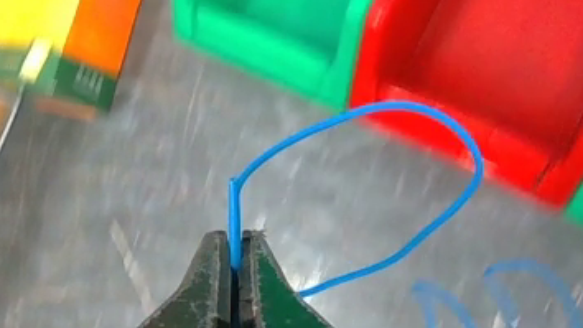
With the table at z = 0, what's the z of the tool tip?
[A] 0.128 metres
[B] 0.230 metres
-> [B]
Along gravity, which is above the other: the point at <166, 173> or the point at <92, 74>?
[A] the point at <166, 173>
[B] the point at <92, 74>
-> [B]
